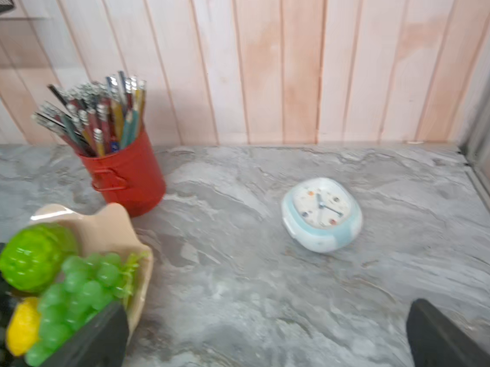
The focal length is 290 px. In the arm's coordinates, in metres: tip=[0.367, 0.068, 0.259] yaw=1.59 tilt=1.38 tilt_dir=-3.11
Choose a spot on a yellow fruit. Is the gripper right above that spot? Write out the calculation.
Yellow fruit: pixel (21, 333)
Spot straight below the gripper: below the image
Offset right in the image ≈ -0.246 m
Offset up in the image ≈ 0.078 m
Image right, in the arm's axes = (cos(yaw), sin(yaw)) = (cos(1.59), sin(1.59)) = (-0.019, 1.000)
Image up, in the arm's axes = (-sin(yaw), cos(yaw)) = (-1.000, -0.019)
Move = offset right × image right + offset up × image up = -0.246 × (-0.019, 1.000) + 0.078 × (-1.000, -0.019) = (-0.073, -0.247) m
New position = tip + move = (0.367, 0.068) + (-0.073, -0.247) = (0.294, -0.179) m
Length of the move = √((-0.073)² + (-0.247)²) = 0.258 m
Lined up (within 0.02 m)? 0.258 ≥ 0.02, so no
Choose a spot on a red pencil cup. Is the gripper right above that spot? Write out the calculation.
Red pencil cup: pixel (128, 180)
Spot straight below the gripper: below the image
Offset right in the image ≈ -0.201 m
Offset up in the image ≈ 0.256 m
Image right, in the arm's axes = (cos(yaw), sin(yaw)) = (cos(1.59), sin(1.59)) = (-0.019, 1.000)
Image up, in the arm's axes = (-sin(yaw), cos(yaw)) = (-1.000, -0.019)
Move = offset right × image right + offset up × image up = -0.201 × (-0.019, 1.000) + 0.256 × (-1.000, -0.019) = (-0.252, -0.206) m
New position = tip + move = (0.367, 0.068) + (-0.252, -0.206) = (0.115, -0.138) m
Length of the move = √((-0.252)² + (-0.206)²) = 0.325 m
Lined up (within 0.02 m)? 0.325 ≥ 0.02, so no
